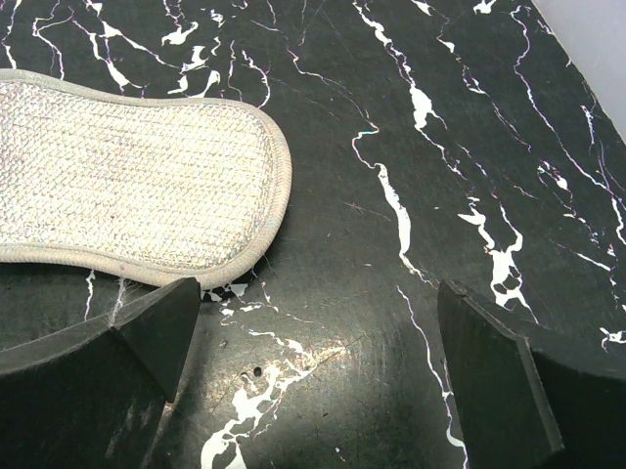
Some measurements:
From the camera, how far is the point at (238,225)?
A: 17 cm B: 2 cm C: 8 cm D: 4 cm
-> A
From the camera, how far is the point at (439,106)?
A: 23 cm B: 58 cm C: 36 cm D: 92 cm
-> A
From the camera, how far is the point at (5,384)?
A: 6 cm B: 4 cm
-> A
